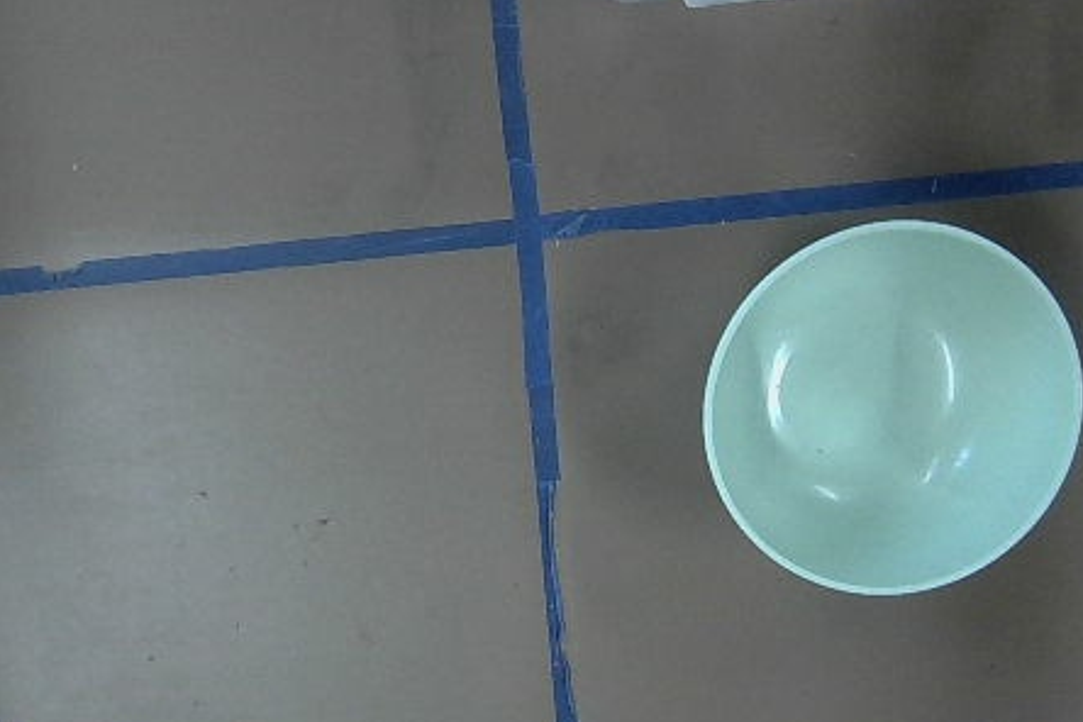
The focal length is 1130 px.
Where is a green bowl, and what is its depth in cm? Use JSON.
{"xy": [896, 389], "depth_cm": 45.4}
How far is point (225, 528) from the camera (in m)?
0.467
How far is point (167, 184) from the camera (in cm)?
44.1
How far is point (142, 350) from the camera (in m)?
0.453
